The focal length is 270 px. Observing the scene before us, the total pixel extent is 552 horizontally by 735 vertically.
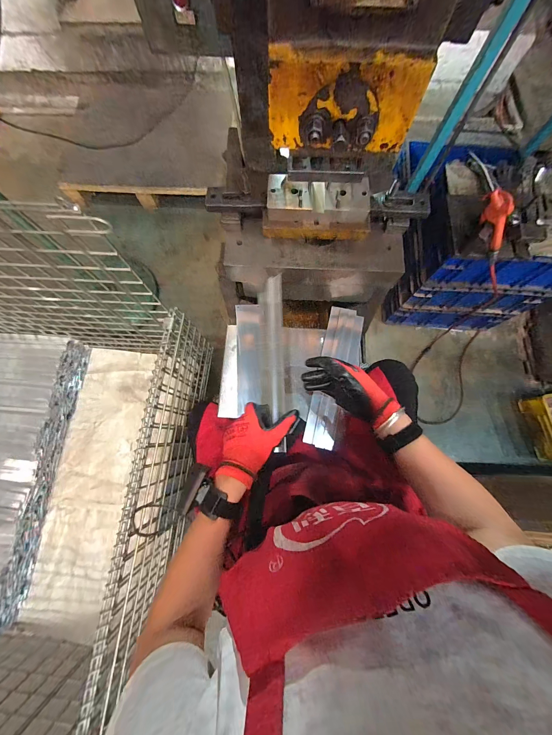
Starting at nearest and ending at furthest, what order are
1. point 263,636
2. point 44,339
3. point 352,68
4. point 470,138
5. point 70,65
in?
point 263,636 → point 352,68 → point 44,339 → point 70,65 → point 470,138

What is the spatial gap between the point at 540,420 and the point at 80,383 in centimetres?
173.3

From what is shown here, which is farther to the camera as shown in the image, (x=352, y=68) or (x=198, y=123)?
(x=198, y=123)

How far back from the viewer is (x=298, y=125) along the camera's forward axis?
0.32m

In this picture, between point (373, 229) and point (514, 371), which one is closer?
point (373, 229)

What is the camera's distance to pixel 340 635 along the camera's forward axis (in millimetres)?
197

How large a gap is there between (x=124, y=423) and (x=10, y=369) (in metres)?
0.50

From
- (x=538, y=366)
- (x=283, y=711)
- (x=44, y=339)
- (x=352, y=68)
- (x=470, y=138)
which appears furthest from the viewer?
(x=470, y=138)

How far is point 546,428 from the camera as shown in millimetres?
1004

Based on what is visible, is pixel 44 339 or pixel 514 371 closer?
pixel 44 339

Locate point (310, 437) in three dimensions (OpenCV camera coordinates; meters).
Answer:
(0.076, 0.153, 0.593)

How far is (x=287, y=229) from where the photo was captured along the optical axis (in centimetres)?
52.2

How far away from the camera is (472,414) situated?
1.12 metres

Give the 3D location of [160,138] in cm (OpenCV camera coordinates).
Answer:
(-48.9, -97.4, 114.4)

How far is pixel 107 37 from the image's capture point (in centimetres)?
114.9

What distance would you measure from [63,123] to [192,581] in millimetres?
2114

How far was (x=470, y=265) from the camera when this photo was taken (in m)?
0.80

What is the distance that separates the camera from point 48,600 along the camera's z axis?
33.99 inches

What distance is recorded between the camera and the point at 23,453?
3.393ft

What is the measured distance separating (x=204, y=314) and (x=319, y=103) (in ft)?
3.31

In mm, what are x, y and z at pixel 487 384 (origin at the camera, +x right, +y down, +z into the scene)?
(888, 73, 1131)

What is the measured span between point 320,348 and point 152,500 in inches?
22.63

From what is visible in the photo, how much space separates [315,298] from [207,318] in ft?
2.33
